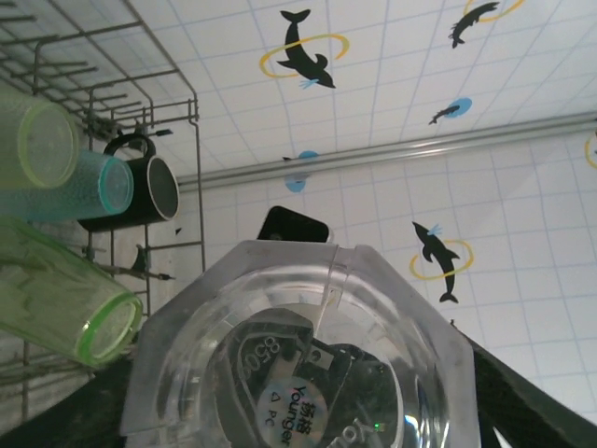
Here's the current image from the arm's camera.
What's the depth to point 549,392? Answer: 70.5 centimetres.
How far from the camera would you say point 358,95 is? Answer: 62.5 centimetres.
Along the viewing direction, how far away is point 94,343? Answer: 26.5 centimetres.
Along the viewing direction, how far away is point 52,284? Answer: 27.4 centimetres.
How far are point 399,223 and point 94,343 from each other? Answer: 66.8 centimetres.
